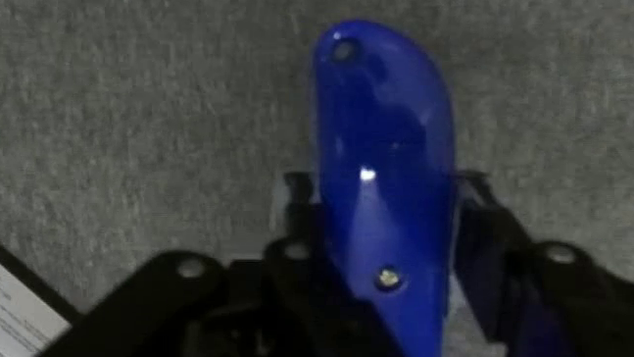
Depth reading at pixel (290, 212) in centimeters?
Approximately 14.8cm.
Pixel (501, 260) or pixel (143, 300): which one is nearer the camera?
Pixel (143, 300).
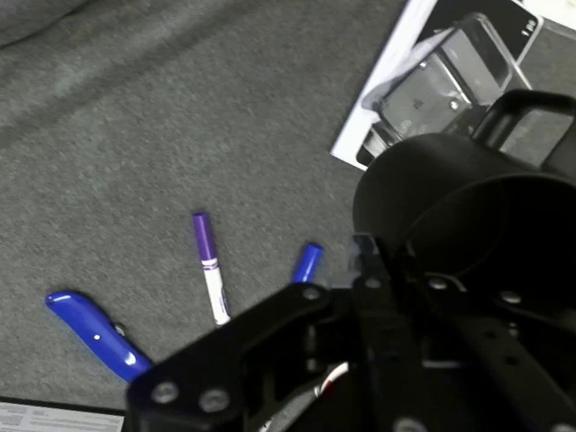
Depth reading at the cup seen at (489, 210) in centimeters?
Approximately 21.7cm.
Pixel (313, 132) or pixel (500, 158): which one is nearer the camera?
Pixel (500, 158).
